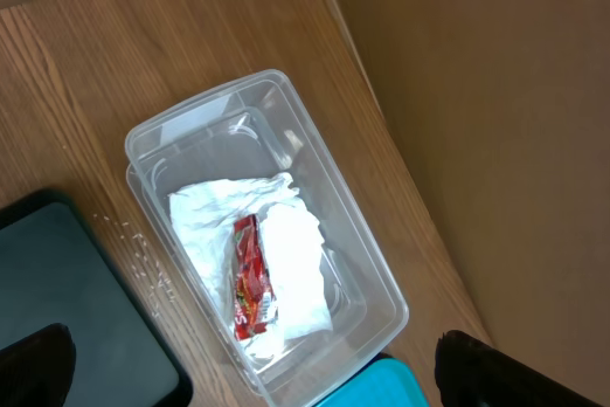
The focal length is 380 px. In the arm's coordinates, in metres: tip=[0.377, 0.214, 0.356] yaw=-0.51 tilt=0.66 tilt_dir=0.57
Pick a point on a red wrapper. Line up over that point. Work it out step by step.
Red wrapper: at (254, 294)
Going straight down, the gripper lands at: (145, 275)
Offset right in the image ≈ 0.110 m
Offset up in the image ≈ -0.017 m
Image right, in the arm's axes = (cos(yaw), sin(yaw)) = (cos(-0.51), sin(-0.51)) = (0.873, -0.488)
Image up, in the arm's axes = (-sin(yaw), cos(yaw)) = (0.488, 0.873)
Move = offset right · image right + offset up · image up = 0.110 · (0.873, -0.488) + (-0.017) · (0.488, 0.873) = (0.088, -0.069) m
Target = tip + move = (0.377, 0.214) + (0.088, -0.069) = (0.465, 0.145) m
Distance to move = √(0.088² + (-0.069)²) = 0.112 m
Lined up already (within 0.02 m)? 0.112 ≥ 0.02, so no
